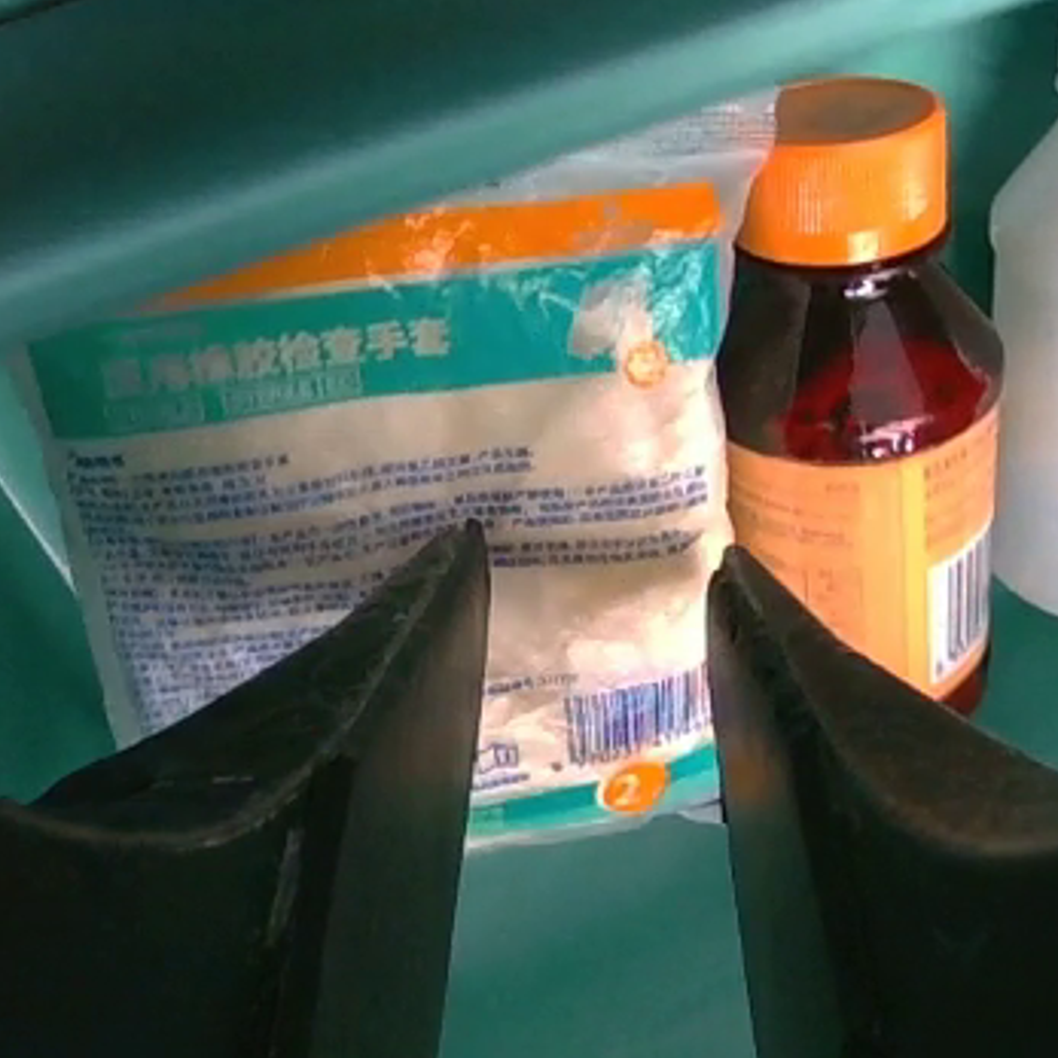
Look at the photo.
Teleop here, how wide is the orange cap so I can set the jaws? -> 0.9 inches
how far away is the orange cap from the camera in this shot -> 5.9 inches
